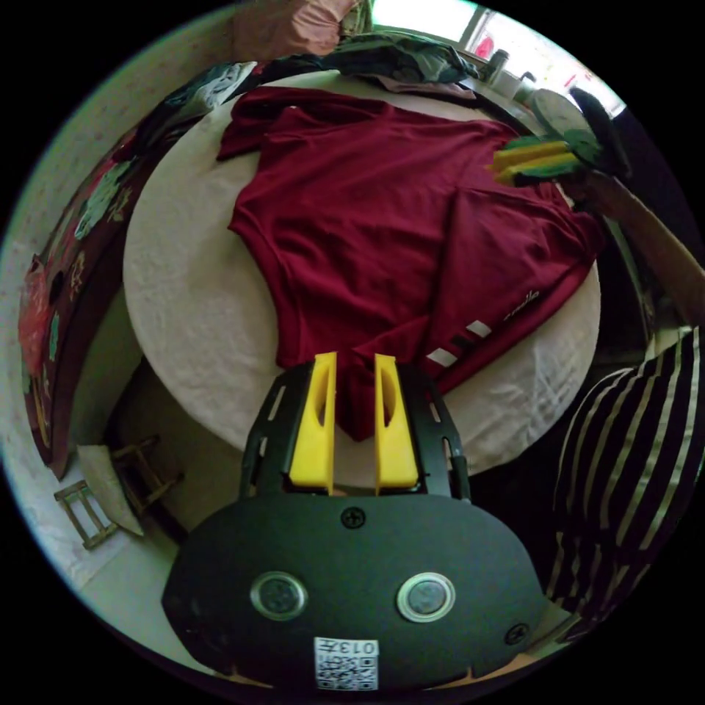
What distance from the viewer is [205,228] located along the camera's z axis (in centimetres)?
17.0

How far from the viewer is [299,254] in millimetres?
175

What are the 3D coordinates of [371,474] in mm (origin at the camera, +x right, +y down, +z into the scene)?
(15, 110, 175)

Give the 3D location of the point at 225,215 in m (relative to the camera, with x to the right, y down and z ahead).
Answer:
(-0.149, -0.161, 0.172)

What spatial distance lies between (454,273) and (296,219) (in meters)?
0.16

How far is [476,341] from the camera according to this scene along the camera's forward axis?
0.585 feet

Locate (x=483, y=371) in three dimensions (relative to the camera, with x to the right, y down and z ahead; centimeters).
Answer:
(13.3, 1.6, 19.0)

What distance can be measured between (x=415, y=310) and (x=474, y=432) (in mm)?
140

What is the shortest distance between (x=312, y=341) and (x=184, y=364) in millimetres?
138

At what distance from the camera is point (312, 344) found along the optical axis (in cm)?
16.9

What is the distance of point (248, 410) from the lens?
0.17 metres

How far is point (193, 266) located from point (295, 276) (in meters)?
0.13

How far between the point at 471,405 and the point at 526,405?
8.8cm

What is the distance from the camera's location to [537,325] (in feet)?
0.63

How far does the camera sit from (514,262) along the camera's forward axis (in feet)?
0.59

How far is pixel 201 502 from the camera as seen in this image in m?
0.77

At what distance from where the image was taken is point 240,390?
169 millimetres

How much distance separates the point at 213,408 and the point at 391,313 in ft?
0.63
